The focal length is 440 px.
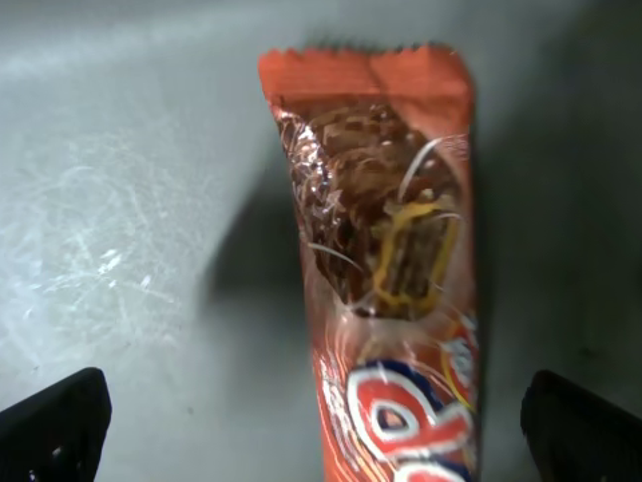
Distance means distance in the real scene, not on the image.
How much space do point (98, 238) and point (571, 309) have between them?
13.9 centimetres

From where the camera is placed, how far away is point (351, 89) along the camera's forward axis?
0.101m

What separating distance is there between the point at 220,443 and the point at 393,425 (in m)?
0.061

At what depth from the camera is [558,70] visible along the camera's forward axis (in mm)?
111

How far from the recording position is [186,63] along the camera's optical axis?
106mm

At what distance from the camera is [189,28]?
0.341ft

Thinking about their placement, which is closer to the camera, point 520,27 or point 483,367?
point 520,27

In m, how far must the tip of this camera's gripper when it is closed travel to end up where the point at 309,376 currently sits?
0.039

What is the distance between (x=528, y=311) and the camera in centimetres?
13.0

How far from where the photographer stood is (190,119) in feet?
0.363

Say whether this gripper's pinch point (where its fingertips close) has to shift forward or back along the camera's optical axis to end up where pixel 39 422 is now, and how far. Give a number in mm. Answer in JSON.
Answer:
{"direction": "back", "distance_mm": 21}

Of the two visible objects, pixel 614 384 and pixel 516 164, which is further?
pixel 614 384

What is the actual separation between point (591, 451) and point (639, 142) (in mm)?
85

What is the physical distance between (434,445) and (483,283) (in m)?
0.047

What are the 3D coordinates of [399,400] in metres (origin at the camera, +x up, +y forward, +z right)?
(-0.041, 0.111, 0.020)

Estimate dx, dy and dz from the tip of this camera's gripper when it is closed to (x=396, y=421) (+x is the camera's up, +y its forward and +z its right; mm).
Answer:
(-12, 17, 22)

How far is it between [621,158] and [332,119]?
3.20 inches

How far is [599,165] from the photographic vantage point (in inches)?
4.68

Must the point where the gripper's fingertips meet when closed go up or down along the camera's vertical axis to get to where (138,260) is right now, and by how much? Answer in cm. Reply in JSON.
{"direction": "up", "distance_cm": 2.8}

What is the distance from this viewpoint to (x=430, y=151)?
0.100 meters

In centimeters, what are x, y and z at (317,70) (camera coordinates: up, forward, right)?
(4.0, 10.2, -0.1)

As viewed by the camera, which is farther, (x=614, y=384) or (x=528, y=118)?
(x=614, y=384)

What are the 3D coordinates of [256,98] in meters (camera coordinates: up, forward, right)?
(0.036, 0.110, -0.017)

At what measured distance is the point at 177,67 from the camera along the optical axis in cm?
10.7

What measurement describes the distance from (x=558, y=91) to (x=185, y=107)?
3.79 inches
